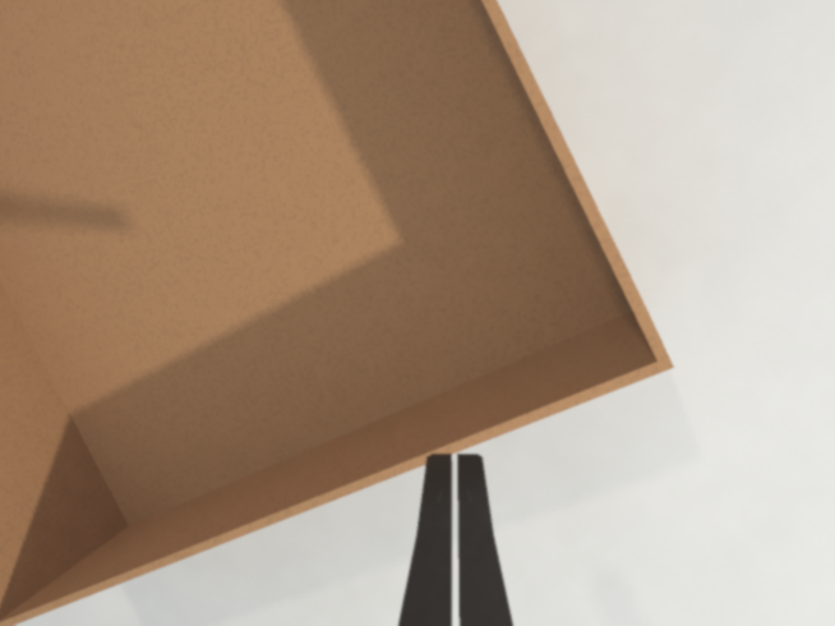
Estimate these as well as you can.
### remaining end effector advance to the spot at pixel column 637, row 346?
Close to 51mm.

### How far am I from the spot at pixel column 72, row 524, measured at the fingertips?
The gap is 210mm.

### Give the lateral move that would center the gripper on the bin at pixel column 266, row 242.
69mm left to line up with the bin.

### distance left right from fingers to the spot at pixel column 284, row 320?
63mm left, approximately.

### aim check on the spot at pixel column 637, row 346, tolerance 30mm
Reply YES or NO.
NO.

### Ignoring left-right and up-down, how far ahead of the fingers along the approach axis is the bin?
Something like 124mm.

